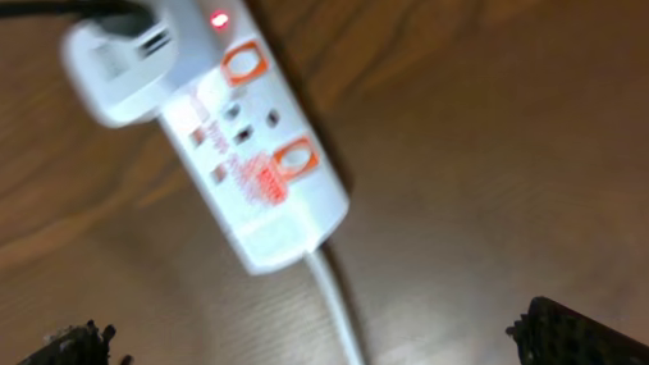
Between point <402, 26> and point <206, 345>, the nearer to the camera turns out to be point <402, 26>.
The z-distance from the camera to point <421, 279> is 24.5 centimeters.
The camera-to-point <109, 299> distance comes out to 26.5 centimeters.
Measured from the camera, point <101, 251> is 25.8 centimeters away.
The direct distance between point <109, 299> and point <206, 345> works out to 7.2 centimeters.
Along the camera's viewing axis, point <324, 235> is 22.0 centimeters out.
